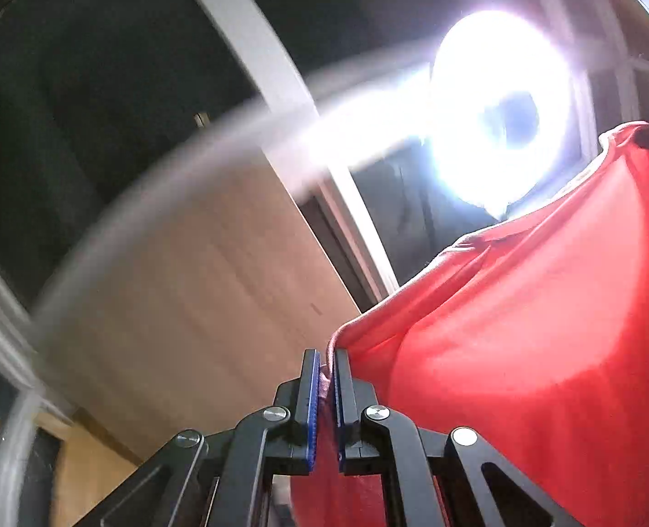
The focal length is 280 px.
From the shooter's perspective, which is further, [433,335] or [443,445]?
[433,335]

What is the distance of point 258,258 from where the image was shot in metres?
0.33

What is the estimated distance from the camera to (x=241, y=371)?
0.36 meters

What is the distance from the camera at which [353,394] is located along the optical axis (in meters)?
0.08

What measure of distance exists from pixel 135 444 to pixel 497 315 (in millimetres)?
552

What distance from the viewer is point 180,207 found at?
11.49 inches

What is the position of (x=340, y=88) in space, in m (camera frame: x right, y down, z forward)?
(0.022, -0.252, 0.348)

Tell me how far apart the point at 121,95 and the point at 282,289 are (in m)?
0.35

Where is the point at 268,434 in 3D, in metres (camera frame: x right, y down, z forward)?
(-0.015, 0.045, 0.063)

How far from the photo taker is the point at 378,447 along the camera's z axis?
61 mm

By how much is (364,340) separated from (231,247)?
23.7cm

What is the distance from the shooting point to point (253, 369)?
0.36 m

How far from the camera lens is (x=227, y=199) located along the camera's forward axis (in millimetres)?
306

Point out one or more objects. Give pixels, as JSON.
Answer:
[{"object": "red garment", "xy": [536, 340]}, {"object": "very bright ring light", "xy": [500, 107]}]

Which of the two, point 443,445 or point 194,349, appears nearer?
point 443,445

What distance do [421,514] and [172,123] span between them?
0.41 m

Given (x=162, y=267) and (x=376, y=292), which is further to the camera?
(x=376, y=292)

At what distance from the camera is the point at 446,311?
13.0 cm
